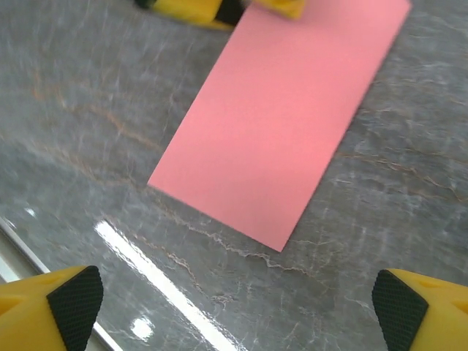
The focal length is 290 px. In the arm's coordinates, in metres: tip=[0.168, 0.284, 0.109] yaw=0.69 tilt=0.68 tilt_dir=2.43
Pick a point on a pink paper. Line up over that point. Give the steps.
Pink paper: pixel (246, 159)
Where the gripper would land: (258, 257)
Offset right in the image ≈ -0.006 m
Offset up in the image ≈ 0.063 m
Image right, in the arm's axes = (cos(yaw), sin(yaw)) = (cos(0.69), sin(0.69)) = (0.771, 0.637)
Image up, in the arm's axes = (-sin(yaw), cos(yaw)) = (-0.637, 0.771)
Move = offset right × image right + offset up × image up = -0.006 × (0.771, 0.637) + 0.063 × (-0.637, 0.771) = (-0.045, 0.045) m
New position = tip + move = (0.168, 0.284) + (-0.045, 0.045) = (0.123, 0.329) m
Distance to move = √((-0.045)² + 0.045²) = 0.064 m
Lined up already (within 0.02 m)? 0.064 ≥ 0.02, so no
